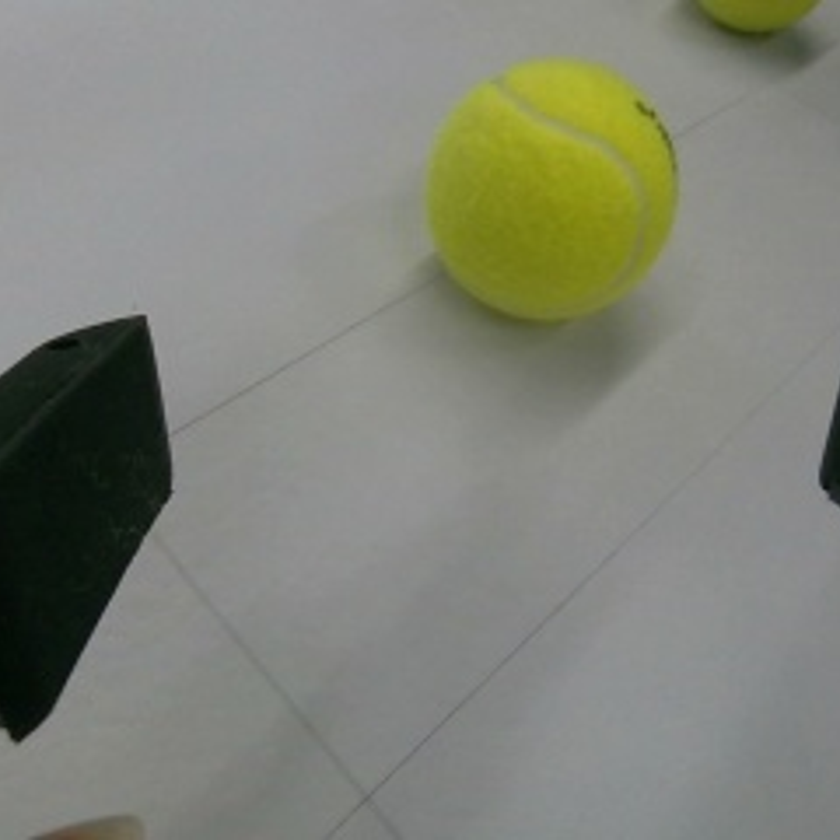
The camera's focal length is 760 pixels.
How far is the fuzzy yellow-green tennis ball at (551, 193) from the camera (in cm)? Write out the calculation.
Real size: about 6.2 cm
Endpoints: (551, 61), (551, 320)
Size in the image = 320 - 61 = 259 px
Depth = focal length * real size / size in the image = 760 * 6.2 / 259 = 18.2 cm
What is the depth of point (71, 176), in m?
0.232
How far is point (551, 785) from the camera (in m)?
0.149
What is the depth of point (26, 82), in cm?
25.6
